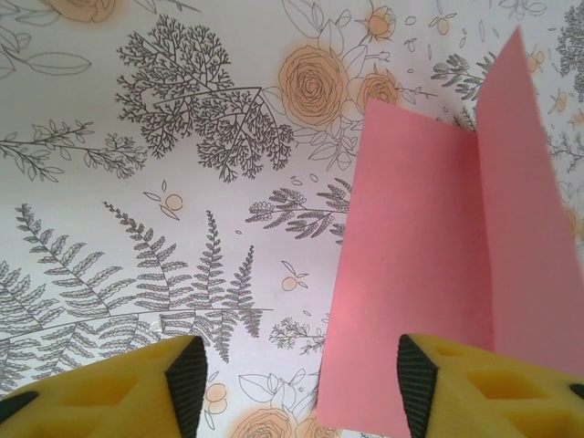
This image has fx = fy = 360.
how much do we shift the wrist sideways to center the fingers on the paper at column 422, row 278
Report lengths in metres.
0.079 m right
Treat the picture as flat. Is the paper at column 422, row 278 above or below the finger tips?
above
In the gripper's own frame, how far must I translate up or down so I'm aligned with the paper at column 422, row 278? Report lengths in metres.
0.061 m down
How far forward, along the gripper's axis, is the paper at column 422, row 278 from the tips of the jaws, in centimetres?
11.8 cm
